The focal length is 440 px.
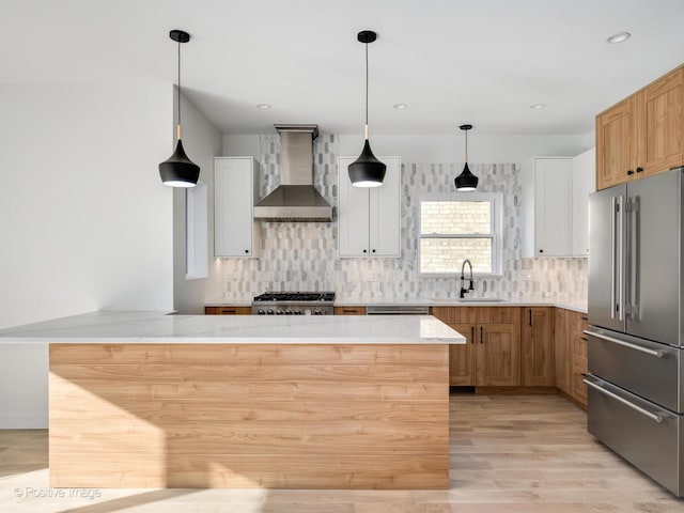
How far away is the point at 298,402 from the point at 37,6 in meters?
2.70

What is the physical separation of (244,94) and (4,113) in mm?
1946

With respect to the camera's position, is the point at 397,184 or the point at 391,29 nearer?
the point at 391,29

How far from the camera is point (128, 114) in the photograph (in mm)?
3652

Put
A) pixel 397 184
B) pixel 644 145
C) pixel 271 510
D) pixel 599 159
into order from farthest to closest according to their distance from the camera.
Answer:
pixel 397 184 > pixel 599 159 > pixel 644 145 > pixel 271 510

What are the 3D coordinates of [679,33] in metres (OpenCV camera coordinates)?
(2.13, -1.41, 2.80)

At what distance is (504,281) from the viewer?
17.0 feet

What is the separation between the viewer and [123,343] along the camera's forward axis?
2541mm

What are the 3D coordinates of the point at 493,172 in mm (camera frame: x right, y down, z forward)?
(1755, -974, 5145)

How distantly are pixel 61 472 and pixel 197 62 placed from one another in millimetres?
2807

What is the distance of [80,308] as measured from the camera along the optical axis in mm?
3648

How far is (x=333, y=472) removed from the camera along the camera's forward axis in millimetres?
2576

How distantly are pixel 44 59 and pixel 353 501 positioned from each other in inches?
143

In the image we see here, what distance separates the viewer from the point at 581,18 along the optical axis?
2.62 metres

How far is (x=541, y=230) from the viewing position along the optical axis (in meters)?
4.79

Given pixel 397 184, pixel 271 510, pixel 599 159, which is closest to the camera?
pixel 271 510

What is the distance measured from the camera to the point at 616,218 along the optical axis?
9.62ft

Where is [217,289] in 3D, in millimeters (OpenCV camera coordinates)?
(-1386, 363, 4934)

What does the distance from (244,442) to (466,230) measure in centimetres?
359

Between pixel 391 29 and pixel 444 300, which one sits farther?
pixel 444 300

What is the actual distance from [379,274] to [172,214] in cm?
245

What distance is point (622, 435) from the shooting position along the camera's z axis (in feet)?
9.57

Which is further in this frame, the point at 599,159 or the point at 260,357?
the point at 599,159
